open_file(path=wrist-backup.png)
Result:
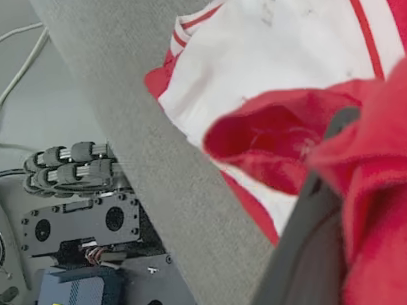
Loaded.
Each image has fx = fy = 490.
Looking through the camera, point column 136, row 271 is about 61 cm away.
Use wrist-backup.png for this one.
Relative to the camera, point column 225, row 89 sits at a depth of 24 cm.
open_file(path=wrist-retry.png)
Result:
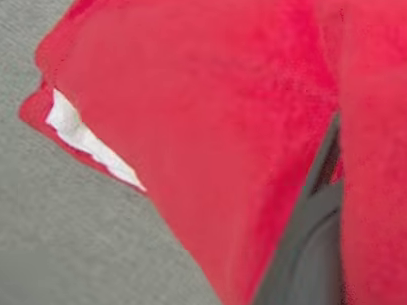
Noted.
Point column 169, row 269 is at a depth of 24 cm.
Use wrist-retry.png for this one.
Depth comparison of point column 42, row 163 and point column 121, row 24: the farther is point column 42, row 163.
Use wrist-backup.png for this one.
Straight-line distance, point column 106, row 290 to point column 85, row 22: 34 cm.
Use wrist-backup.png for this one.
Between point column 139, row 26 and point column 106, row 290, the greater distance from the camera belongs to point column 106, row 290.
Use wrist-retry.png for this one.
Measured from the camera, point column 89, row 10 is 24 cm away.
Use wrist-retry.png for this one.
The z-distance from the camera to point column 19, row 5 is 27 cm.
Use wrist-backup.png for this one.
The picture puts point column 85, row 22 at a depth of 33 cm.
